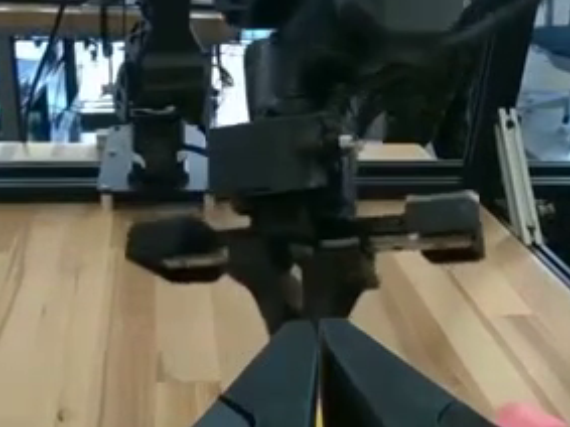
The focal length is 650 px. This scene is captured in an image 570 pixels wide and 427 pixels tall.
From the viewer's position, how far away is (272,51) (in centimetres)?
35.1

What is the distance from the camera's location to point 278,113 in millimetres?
340

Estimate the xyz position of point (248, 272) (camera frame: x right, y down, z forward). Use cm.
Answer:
(-1.8, 3.0, 32.6)

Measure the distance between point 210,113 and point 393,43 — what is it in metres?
0.423

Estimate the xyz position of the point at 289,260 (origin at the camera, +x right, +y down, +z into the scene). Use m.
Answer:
(0.002, 0.024, 0.326)

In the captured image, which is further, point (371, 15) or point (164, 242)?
point (164, 242)

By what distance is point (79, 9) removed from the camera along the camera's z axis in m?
1.807

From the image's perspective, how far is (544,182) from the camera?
76.5 centimetres

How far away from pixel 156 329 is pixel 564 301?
34.8 centimetres

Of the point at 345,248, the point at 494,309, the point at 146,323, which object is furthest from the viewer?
the point at 494,309

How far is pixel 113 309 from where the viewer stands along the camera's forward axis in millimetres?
505

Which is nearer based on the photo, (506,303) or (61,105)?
(506,303)

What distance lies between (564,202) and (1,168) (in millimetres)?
642

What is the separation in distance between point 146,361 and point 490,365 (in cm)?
24.8

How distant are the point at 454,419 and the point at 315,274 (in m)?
0.252

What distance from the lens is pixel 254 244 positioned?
1.072 feet

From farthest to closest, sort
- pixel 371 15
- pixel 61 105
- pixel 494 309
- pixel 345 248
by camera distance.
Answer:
pixel 61 105, pixel 494 309, pixel 345 248, pixel 371 15

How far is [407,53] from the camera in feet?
1.004

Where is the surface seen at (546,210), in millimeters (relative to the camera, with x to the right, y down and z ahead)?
(304, -3, 771)

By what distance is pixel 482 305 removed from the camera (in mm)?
551

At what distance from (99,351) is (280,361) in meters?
0.401

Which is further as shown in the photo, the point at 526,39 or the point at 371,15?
the point at 526,39

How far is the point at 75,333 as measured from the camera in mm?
474
